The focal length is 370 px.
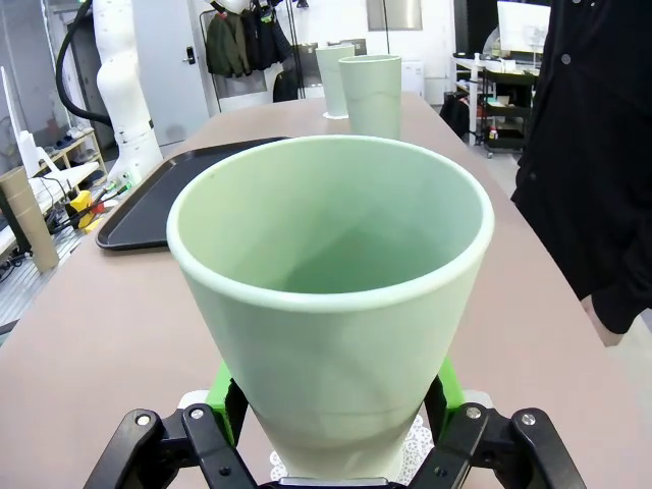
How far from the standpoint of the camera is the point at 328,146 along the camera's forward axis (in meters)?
0.113

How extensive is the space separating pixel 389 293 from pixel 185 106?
14.478ft

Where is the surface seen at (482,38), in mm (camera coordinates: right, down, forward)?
(1904, -2671, 3708)

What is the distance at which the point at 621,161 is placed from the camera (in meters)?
0.371

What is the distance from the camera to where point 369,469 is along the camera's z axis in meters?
0.116

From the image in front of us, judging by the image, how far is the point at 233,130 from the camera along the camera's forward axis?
81.7cm

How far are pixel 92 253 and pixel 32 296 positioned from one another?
386 mm

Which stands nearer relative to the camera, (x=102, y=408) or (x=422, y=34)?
(x=102, y=408)

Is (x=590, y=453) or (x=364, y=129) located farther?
(x=364, y=129)

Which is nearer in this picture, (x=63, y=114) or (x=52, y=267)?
(x=52, y=267)

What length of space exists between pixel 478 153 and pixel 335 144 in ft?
10.095

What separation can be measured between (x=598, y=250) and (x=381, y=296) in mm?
539

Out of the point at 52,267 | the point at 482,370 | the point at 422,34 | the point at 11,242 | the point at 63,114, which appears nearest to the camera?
the point at 482,370

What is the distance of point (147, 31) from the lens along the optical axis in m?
3.254

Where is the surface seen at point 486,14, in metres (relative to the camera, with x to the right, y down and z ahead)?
(1.943, -2.942, 3.536)

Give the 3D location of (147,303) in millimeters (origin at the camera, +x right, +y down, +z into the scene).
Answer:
(-178, 46, 335)

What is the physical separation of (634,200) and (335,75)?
2.036 feet

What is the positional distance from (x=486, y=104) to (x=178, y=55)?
10.487ft

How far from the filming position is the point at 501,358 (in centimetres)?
23.6

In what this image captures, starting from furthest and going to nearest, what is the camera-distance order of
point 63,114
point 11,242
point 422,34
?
1. point 422,34
2. point 63,114
3. point 11,242

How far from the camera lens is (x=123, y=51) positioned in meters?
0.737

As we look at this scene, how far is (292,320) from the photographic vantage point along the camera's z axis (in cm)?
6.2

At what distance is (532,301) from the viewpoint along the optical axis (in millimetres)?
275
